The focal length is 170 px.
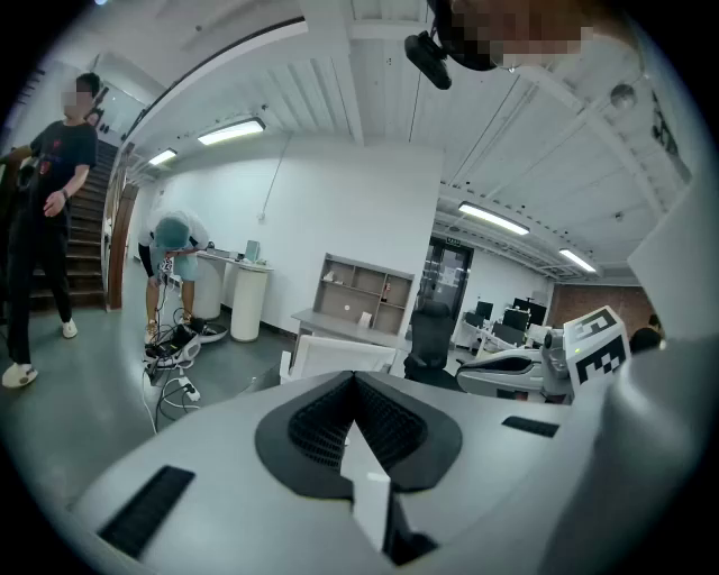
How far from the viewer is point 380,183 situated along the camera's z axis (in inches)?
65.54

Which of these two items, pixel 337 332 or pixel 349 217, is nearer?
pixel 337 332

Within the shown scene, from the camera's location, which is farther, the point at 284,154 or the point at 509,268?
the point at 509,268

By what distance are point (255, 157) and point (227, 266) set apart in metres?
1.596

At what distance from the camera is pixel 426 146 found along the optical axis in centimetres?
158.0

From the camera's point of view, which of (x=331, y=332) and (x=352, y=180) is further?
(x=352, y=180)

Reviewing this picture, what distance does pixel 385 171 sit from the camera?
5.416 feet

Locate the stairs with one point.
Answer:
(96, 247)

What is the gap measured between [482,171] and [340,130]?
6.194ft

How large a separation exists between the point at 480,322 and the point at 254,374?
13.335 feet

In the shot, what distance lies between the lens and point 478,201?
2210mm

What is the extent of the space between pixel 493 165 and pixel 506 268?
3.594 m

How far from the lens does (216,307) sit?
1.645m

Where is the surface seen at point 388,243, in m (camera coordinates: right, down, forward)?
(0.318, -0.454, 1.686)

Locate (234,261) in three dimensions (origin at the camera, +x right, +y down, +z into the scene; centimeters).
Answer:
(-119.2, -25.6, 143.1)

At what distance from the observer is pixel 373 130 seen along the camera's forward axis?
1.580m

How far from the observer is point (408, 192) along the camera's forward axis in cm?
163.5

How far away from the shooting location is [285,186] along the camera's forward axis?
1801 mm
